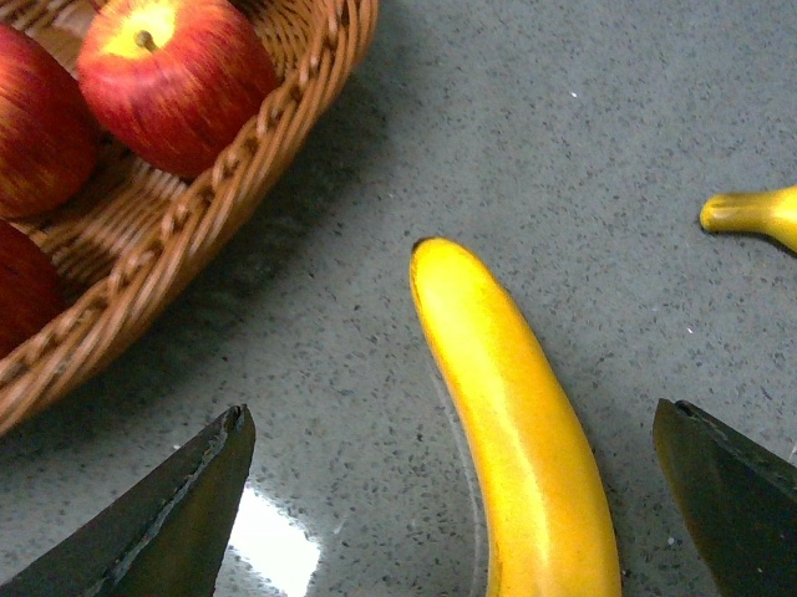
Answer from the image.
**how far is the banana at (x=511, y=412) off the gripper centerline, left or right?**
It's 27 millimetres right.

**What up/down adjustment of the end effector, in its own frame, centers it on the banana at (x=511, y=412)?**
Move the gripper 37 millimetres down.

